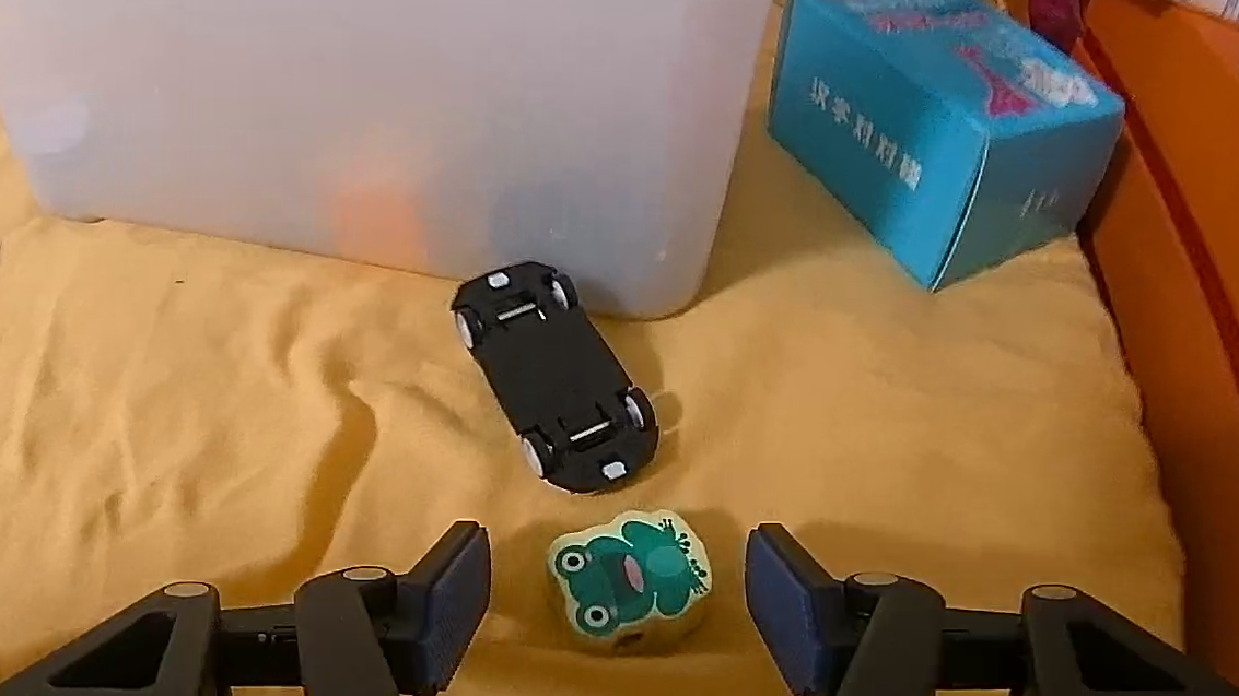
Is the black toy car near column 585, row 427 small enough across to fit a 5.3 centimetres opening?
Yep
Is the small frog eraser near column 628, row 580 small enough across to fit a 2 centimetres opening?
Nope
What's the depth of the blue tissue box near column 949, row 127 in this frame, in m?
About 0.216 metres
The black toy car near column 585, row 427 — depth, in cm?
About 17.9 centimetres
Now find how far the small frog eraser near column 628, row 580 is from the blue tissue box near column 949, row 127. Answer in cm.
About 15.7 centimetres
